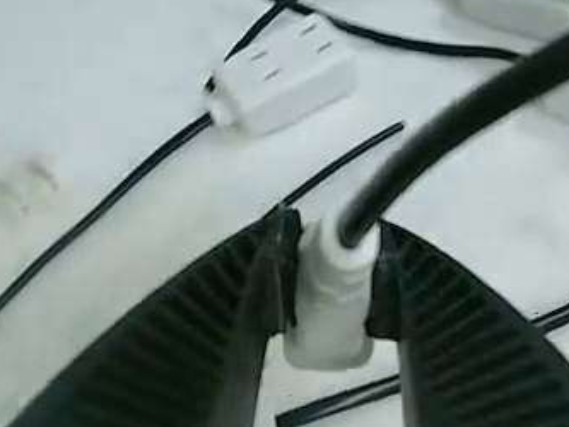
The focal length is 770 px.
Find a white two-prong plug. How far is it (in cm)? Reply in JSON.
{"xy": [328, 310], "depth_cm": 12.4}
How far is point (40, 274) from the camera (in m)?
0.263
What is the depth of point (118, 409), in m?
0.087
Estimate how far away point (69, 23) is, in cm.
35.4
